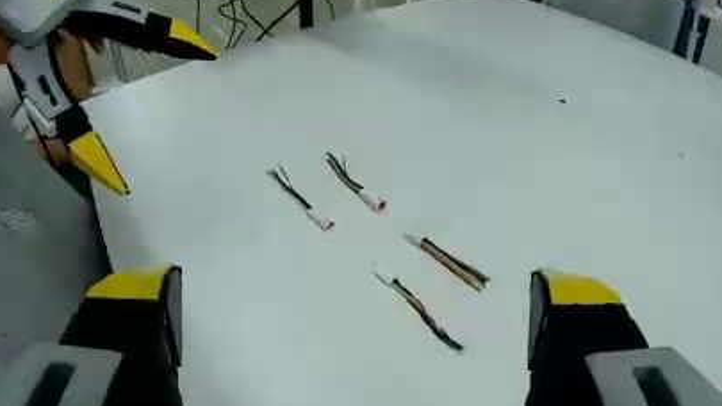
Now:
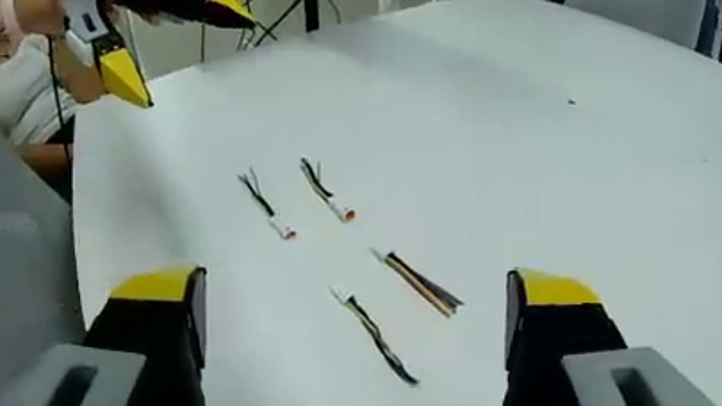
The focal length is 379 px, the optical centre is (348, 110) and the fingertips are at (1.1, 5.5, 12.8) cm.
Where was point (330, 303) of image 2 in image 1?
[374, 285]
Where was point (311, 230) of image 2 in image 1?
[346, 220]
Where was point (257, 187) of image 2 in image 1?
[288, 182]
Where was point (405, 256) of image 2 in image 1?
[434, 240]
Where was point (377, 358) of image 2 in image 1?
[423, 330]
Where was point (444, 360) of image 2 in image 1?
[480, 327]
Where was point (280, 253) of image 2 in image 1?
[320, 242]
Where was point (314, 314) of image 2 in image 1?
[359, 295]
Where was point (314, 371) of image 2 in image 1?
[370, 346]
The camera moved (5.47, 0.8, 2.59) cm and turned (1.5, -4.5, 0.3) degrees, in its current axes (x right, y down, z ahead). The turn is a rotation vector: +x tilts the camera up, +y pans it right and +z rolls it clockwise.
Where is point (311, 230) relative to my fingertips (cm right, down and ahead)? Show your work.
Same point in image 1: (346, 220)
Lens distortion: small
Corrected for the turn = (346, 220) rotated by (-1.5, 4.5, -0.3) degrees = (377, 231)
Parallax in x = 377 - 311 = 66 px
Pixels from centre = 377 - 348 = 29 px
Depth = (focal length × move right - pixels from centre × move ahead) / parallax = (379 × 5.47 - 29 × 2.59) / 66 = (2073.13 - 75.11) / 66 = 1998.02 / 66 = 30.3 cm
Right of the camera ≈ -3.1 cm
Down from the camera ≈ 10.0 cm
From the fingertips = (right, down, depth) - fingertips = (-3.1, 10.0, 30.3) - (1.1, 5.5, 12.8) = (-4.2, 4.5, 17.5) cm
Between the fingers? no
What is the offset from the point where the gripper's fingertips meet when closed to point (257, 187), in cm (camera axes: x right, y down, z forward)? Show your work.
Same point in image 1: (288, 182)
Lens distortion: small
Corrected for the turn = (288, 182) rotated by (-1.5, 4.5, -0.3) degrees = (318, 192)
Parallax in x = 318 - 257 = 61 px
Pixels from centre = 318 - 348 = -30 px
Depth = (focal length × move right - pixels from centre × move ahead) / parallax = (379 × 5.47 - (-30) × 2.59) / 61 = (2073.13 - (-77.7)) / 61 = 2150.83 / 61 = 35.3 cm
Right of the camera ≈ -8.8 cm
Down from the camera ≈ 7.5 cm
From the fingertips = (right, down, depth) - fingertips = (-8.8, 7.5, 35.3) - (1.1, 5.5, 12.8) = (-9.9, 2.0, 22.5) cm
Between the fingers? no
